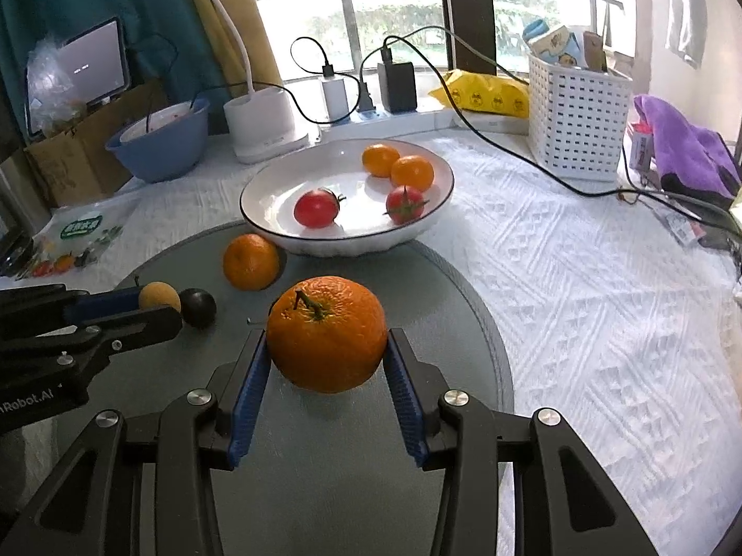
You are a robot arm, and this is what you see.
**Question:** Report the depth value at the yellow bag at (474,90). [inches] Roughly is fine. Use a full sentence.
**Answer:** The yellow bag at (474,90) lies at roughly 13 in from the camera.

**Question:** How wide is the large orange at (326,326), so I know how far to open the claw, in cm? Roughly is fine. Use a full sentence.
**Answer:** The real width of the large orange at (326,326) is roughly 4 cm.

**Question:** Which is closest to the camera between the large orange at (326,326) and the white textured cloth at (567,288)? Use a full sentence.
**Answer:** Comparing the large orange at (326,326) with the white textured cloth at (567,288), the nearer to the camera is the large orange.

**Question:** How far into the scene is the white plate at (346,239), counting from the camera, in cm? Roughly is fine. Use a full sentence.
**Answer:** Seen from the camera, the white plate at (346,239) lies at a depth of 19 cm.

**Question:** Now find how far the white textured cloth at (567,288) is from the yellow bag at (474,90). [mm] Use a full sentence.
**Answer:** As the crow flies, the yellow bag at (474,90) to the white textured cloth at (567,288) is 286 mm.

